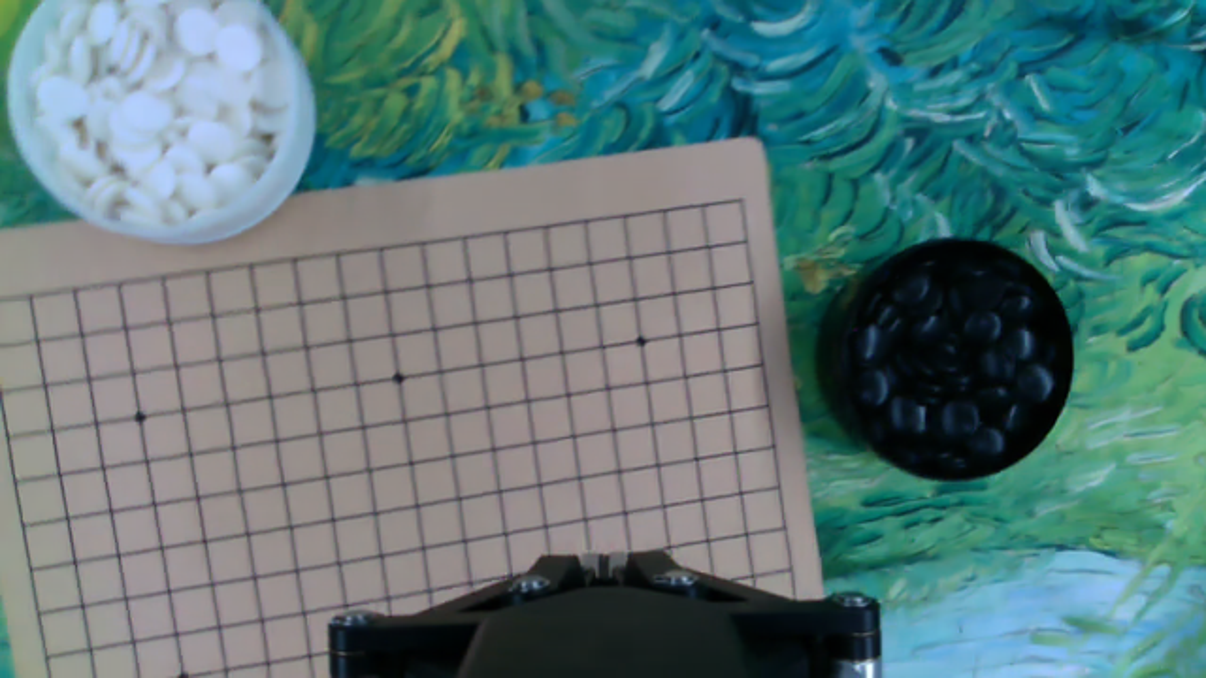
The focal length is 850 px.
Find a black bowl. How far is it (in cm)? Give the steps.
Pixel: (945, 358)
Endpoints: (848, 432), (1054, 291)
Size in the image = sqrt((1054 - 848)**2 + (432 - 291)**2) = 250 px
True size ~ 13.5 cm
Depth = focal length * true size / size in the image = 850 * 13.5 / 250 = 45.9 cm
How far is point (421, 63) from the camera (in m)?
0.468
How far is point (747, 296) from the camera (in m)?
0.490
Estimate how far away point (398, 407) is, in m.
0.472
